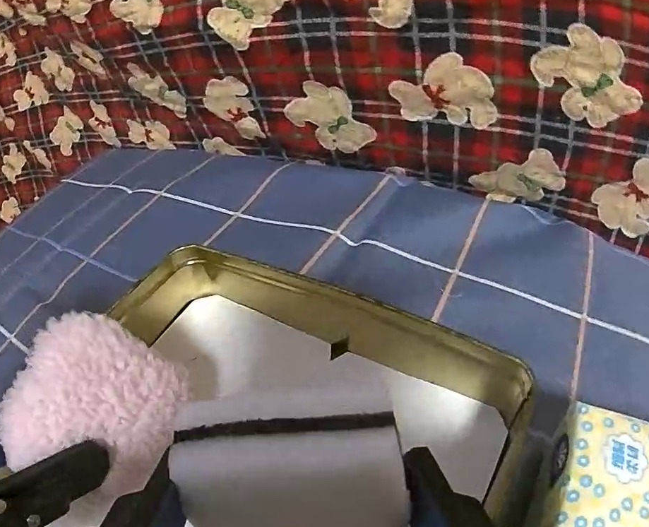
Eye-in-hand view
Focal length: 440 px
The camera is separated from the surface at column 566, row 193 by 291 millimetres.
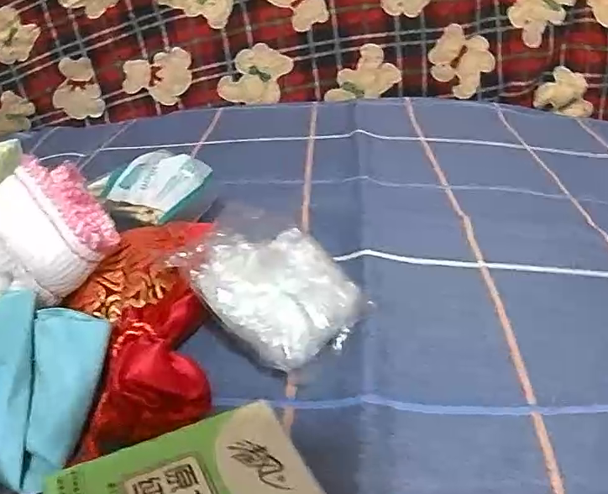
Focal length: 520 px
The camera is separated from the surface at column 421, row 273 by 234 millimetres.
